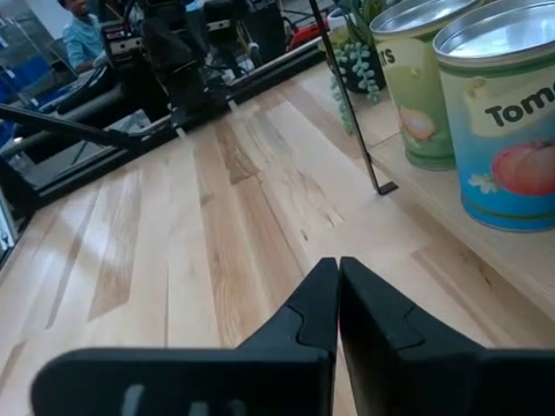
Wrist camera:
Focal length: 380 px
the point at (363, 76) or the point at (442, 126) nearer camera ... the point at (442, 126)
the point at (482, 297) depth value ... 22.1 cm
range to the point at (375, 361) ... 6.9 cm
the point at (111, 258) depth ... 45.7 cm
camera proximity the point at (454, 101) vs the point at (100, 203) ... the point at (454, 101)
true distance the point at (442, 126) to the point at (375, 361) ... 21.1 cm
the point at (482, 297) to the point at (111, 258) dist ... 39.8 cm
